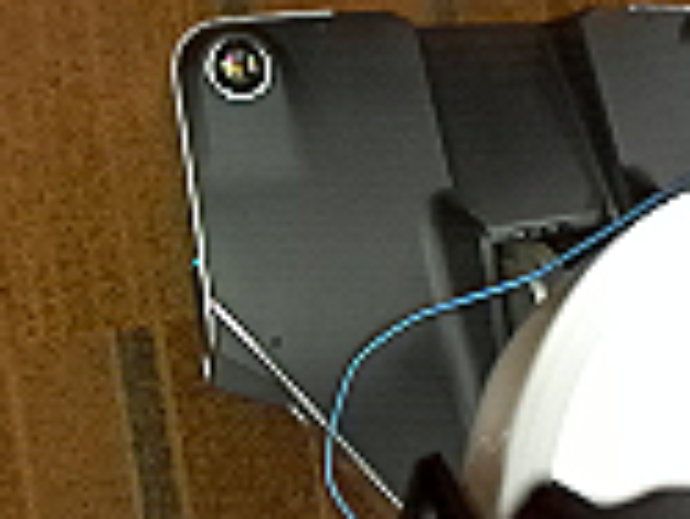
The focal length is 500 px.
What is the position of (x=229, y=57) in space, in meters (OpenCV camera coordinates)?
(-0.099, -0.174, 0.439)

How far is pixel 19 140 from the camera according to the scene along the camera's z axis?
0.670 m

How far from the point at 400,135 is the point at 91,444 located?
557 mm

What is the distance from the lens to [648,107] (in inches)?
20.48

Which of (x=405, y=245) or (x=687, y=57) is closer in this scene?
(x=405, y=245)

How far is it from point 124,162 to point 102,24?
7.41 inches

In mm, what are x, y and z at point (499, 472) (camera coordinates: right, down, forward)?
(47, 65, 150)

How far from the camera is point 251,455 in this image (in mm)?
701

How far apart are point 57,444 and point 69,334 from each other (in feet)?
0.459

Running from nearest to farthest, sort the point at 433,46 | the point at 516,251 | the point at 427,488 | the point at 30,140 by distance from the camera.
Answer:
the point at 427,488 → the point at 516,251 → the point at 433,46 → the point at 30,140

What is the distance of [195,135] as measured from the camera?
1.414 ft

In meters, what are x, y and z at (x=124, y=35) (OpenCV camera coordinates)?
(-0.296, -0.302, 0.698)

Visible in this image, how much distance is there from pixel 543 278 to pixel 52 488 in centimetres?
65.3

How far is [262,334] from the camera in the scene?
0.411 metres

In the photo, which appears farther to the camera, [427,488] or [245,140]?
[245,140]

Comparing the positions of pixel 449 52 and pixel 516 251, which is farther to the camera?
pixel 449 52

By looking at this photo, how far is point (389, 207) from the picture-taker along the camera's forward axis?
441 mm

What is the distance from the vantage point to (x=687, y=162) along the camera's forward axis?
515 mm

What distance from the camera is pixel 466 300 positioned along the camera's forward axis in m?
0.400

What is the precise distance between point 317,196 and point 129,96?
0.402 meters

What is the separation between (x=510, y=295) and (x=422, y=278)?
0.075 meters

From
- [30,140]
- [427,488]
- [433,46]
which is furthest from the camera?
[30,140]

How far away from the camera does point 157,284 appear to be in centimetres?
68.8
